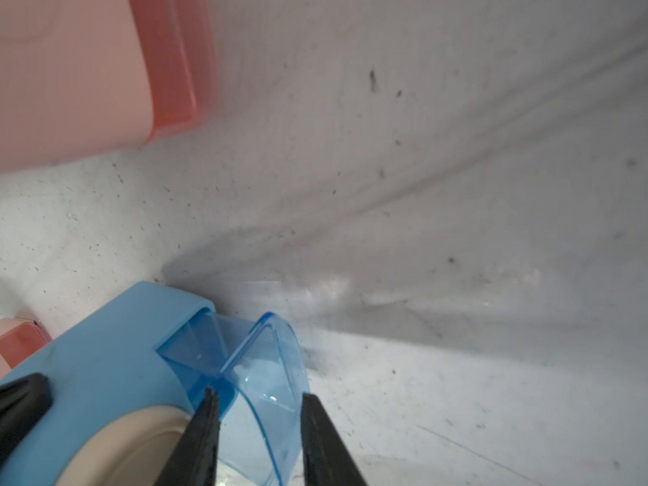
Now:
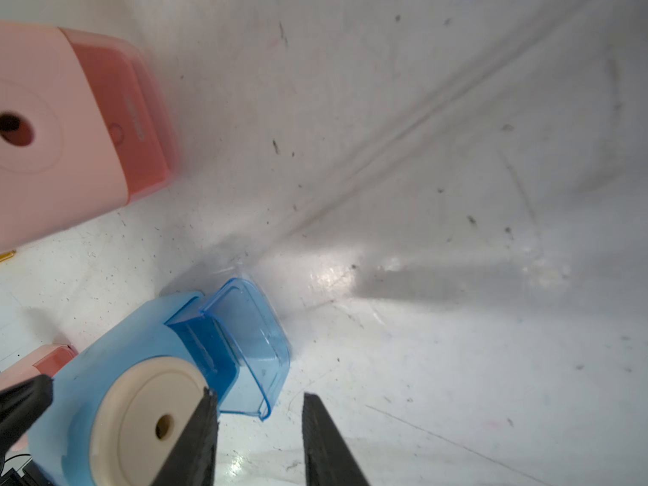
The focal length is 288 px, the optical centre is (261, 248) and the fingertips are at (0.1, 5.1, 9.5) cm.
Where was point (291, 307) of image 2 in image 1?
[343, 303]
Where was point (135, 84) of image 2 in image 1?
out of view
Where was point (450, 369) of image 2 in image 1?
[554, 398]
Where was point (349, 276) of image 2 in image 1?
[441, 272]
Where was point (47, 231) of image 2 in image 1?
[26, 164]
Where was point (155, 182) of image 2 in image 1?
[182, 121]
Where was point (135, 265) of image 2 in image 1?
[131, 234]
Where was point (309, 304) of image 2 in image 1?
[370, 302]
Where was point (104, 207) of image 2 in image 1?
[116, 141]
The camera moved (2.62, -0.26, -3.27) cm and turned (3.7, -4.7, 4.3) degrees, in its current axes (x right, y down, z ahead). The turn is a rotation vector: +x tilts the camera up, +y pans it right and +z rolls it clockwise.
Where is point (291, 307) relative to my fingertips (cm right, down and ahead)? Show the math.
Same point in image 1: (343, 303)
Lens distortion: small
Corrected for the turn = (343, 303) rotated by (-3.7, 4.7, -4.3) degrees = (375, 317)
Shift in x = 375 - 291 = 84 px
Pixels from centre = 375 - 261 = 114 px
Depth = (focal length * move right - pixels from centre * move ahead) / shift = (288 * 2.62 - 114 * (-3.27)) / 84 = (754.56 - (-372.78)) / 84 = 1127.34 / 84 = 13.4 cm
Right of the camera ≈ 1.4 cm
Down from the camera ≈ 2.6 cm
From the fingertips = (right, down, depth) - fingertips = (1.4, 2.6, 13.4) - (0.1, 5.1, 9.5) = (1.3, -2.5, 3.9) cm
Would the fingertips close on that exact spot? no
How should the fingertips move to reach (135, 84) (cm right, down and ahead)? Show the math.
Same point in image 1: out of view, so can't triangulate
Depth by eye ≈ 11.4 cm
Right of the camera ≈ -5.0 cm
Down from the camera ≈ -6.0 cm
From the fingertips = (right, down, depth) - fingertips = (-5.0, -6.0, 11.4) - (0.1, 5.1, 9.5) = (-5.1, -11.1, 1.9) cm
Would the fingertips close on that exact spot? no
